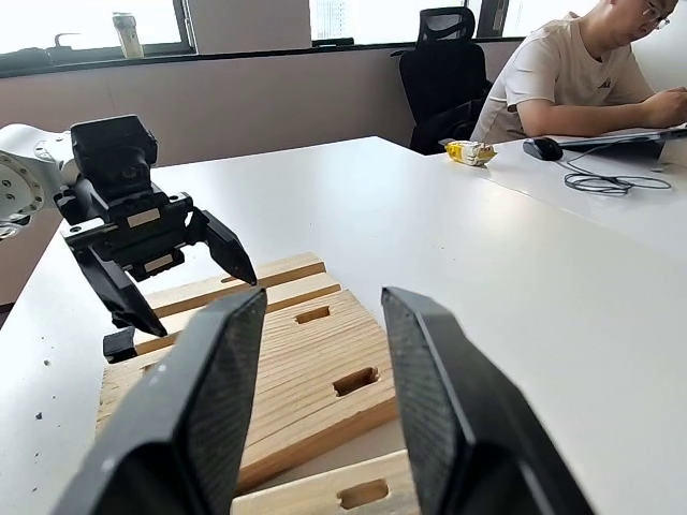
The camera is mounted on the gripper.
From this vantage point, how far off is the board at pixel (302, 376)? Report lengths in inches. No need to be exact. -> That's 10 inches.
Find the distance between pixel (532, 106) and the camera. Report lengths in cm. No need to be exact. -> Approximately 91 centimeters.
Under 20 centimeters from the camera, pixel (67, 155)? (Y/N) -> N
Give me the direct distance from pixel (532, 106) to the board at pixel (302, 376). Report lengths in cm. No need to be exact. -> I get 103 centimeters.
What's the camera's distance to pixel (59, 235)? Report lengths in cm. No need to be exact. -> Estimated at 51 centimeters.
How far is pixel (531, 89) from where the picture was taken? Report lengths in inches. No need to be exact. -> The camera is 36 inches from pixel (531, 89).
